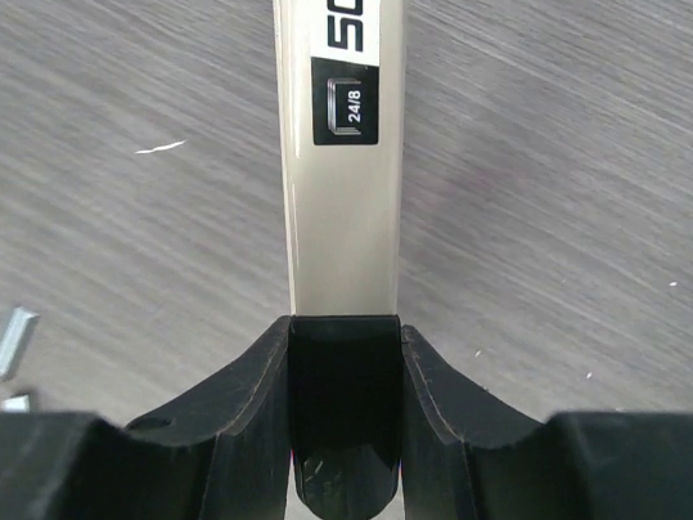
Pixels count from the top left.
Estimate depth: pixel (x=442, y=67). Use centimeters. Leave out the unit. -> 24.3
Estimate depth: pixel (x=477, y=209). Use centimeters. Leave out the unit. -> 24.0
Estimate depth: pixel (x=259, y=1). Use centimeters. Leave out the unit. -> 25.3
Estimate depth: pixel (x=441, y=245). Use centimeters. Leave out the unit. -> 24.1
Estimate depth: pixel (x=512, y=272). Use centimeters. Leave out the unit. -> 23.7
